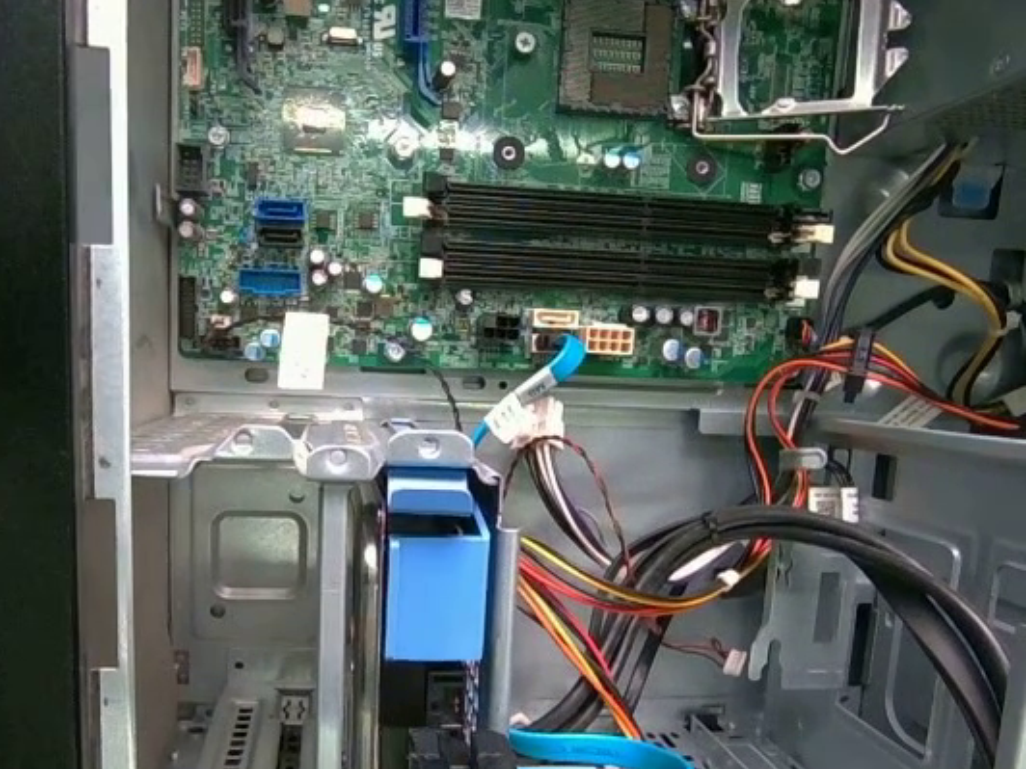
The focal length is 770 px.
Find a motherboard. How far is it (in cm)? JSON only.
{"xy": [471, 178], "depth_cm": 28.3}
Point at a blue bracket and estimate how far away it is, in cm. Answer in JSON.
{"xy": [436, 521], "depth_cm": 15.8}
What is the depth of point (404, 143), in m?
0.278
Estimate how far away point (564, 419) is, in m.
0.311
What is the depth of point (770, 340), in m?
0.304
